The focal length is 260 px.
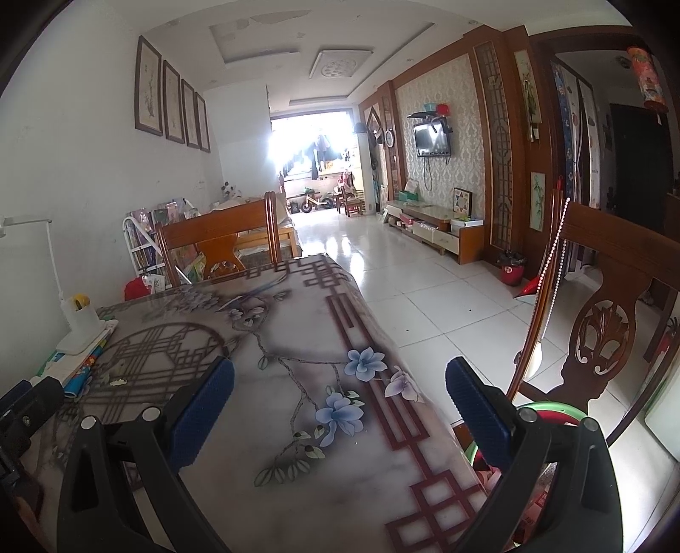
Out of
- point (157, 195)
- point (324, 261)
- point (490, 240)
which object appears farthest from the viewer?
point (490, 240)

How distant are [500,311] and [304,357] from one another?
5.569 feet

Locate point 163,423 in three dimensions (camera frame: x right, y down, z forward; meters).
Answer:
(-0.055, 0.043, 0.060)

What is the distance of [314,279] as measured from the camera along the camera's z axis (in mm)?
618

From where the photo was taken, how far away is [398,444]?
0.729 ft

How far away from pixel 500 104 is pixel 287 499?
2639 millimetres

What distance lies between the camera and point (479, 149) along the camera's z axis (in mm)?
2062

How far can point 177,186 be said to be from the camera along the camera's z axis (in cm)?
164.2

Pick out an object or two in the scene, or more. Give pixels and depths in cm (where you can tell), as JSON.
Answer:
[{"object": "chair", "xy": [604, 340]}, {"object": "green-rimmed bin", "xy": [548, 407], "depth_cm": 26.6}]

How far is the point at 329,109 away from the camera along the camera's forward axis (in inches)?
173.17

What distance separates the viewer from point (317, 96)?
12.373 feet

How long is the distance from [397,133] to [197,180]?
2938mm

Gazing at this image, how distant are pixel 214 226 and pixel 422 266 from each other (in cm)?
208.9

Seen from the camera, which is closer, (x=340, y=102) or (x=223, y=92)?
(x=223, y=92)

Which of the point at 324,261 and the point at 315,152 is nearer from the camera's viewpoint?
the point at 324,261

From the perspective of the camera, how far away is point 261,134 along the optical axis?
307.1cm

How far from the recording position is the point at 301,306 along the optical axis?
50.5 centimetres

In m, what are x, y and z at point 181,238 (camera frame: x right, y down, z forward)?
(-0.501, -0.154, 0.706)
